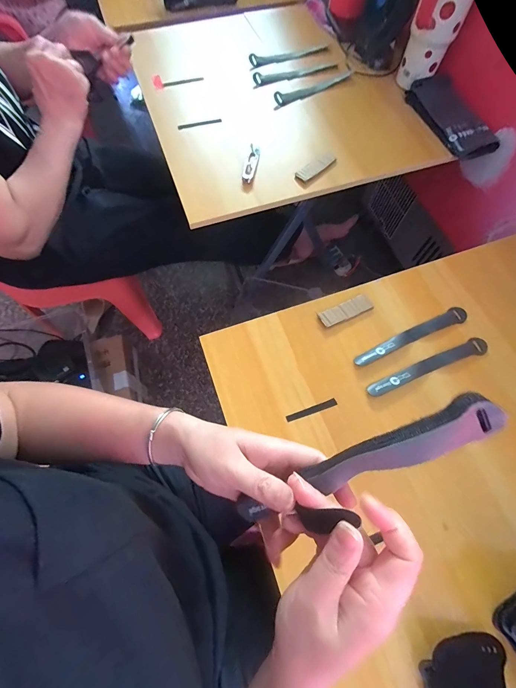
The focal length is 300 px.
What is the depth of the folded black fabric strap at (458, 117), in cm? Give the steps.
Opposite edges: (418, 79), (484, 155)
Physical span ≈ 20.8 cm
Apparent span = √((484 − 418)² + (155 − 79)²) = 101 px
Distance = focal length × physical span / apparent span = 300 × 20.8 / 101 = 61.8 cm
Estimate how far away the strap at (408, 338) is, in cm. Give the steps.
Opposite edges: (353, 360), (466, 311)
Physical span ≈ 18.3 cm
Apparent span = √((466 − 353)² + (360 − 311)²) = 123 px
Distance = focal length × physical span / apparent span = 300 × 18.3 / 123 = 44.6 cm
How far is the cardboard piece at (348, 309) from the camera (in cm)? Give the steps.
Opposite edges: (321, 322), (370, 300)
Physical span ≈ 8.2 cm
Apparent span = √((370 − 321)² + (322 − 300)²) = 54 px
Distance = focal length × physical span / apparent span = 300 × 8.2 / 54 = 45.6 cm
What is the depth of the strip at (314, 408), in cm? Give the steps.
Opposite edges: (286, 420), (336, 401)
Physical span ≈ 7.1 cm
Apparent span = √((336 − 286)² + (420 − 401)²) = 53 px
Distance = focal length × physical span / apparent span = 300 × 7.1 / 53 = 40.2 cm
